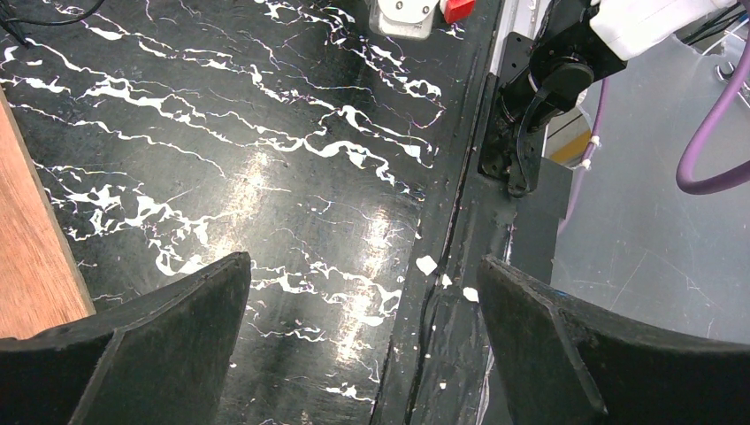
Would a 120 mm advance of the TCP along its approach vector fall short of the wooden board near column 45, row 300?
Nope.
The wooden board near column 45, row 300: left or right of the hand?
Left.
